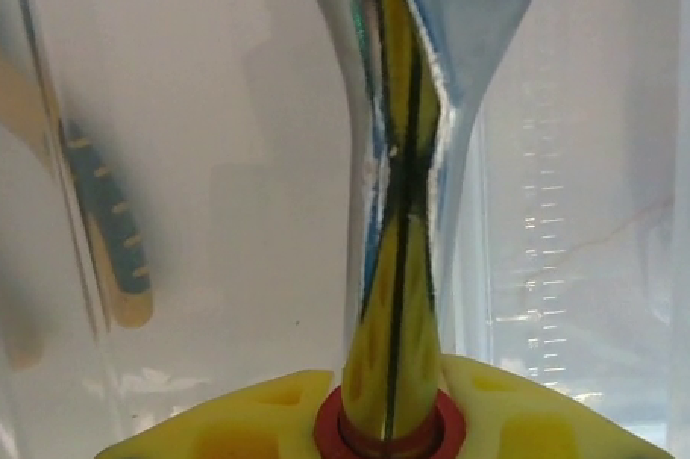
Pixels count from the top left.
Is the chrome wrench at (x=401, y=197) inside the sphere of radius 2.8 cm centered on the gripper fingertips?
No.
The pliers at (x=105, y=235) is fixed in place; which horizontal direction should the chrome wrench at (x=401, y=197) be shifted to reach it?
left
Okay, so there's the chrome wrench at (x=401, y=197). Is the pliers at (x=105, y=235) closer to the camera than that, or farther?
farther
